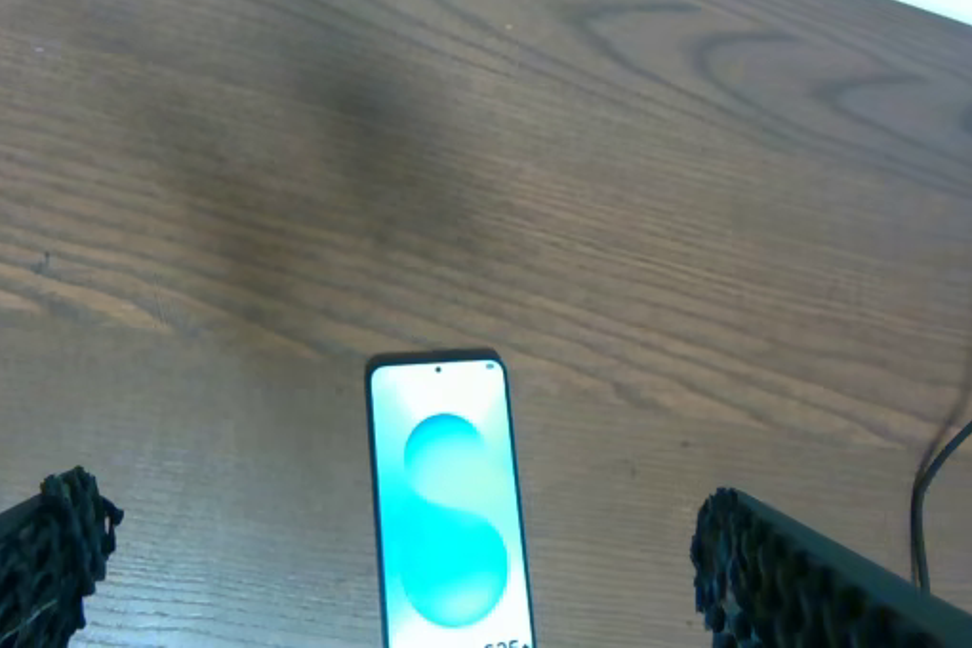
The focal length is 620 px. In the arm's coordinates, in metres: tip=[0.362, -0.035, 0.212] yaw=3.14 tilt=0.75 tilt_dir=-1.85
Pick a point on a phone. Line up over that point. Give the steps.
Phone: at (445, 475)
Going straight down, the gripper lands at: (286, 483)
Gap right in the picture ≈ 0.078 m
Gap up in the picture ≈ 0.005 m
Picture right, in the arm's axes = (cos(yaw), sin(yaw)) = (cos(3.14), sin(3.14)) = (-1.000, 0.002)
Picture up, in the arm's axes = (-sin(yaw), cos(yaw)) = (-0.002, -1.000)
Move = gap right · picture right + gap up · picture up = 0.078 · (-1.000, 0.002) + 0.005 · (-0.002, -1.000) = (-0.078, -0.005) m
New position = tip + move = (0.362, -0.035) + (-0.078, -0.005) = (0.284, -0.040) m
Length of the move = √((-0.078)² + (-0.005)²) = 0.078 m
Already lined up (within 0.02 m)? 0.078 ≥ 0.02, so no
